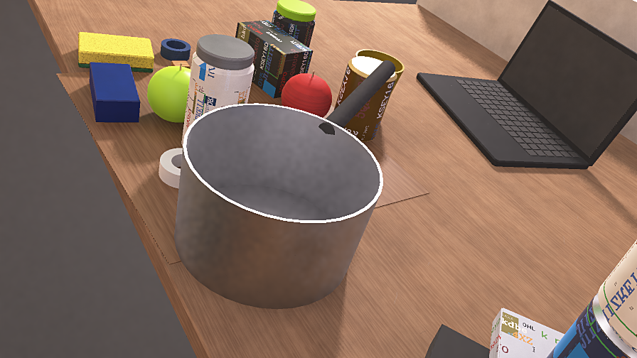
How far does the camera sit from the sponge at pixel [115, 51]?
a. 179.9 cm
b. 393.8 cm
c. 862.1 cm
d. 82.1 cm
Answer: d. 82.1 cm
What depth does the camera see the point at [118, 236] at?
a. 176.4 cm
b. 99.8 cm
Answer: a. 176.4 cm
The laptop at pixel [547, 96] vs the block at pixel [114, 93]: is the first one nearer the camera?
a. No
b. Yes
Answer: a. No
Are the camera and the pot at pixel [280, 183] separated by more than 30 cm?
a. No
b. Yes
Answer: b. Yes
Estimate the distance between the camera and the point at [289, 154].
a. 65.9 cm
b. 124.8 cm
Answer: a. 65.9 cm
